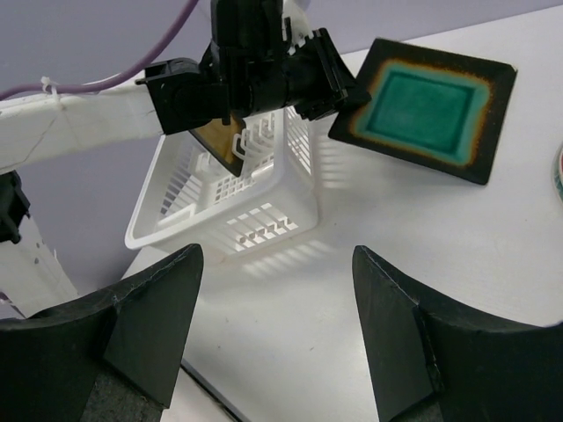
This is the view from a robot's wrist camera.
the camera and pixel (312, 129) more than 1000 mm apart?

No.

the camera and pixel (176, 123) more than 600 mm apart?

No.

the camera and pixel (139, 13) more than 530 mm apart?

Yes.

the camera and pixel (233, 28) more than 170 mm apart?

Yes.

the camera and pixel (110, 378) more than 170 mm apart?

No.

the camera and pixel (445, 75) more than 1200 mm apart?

No.

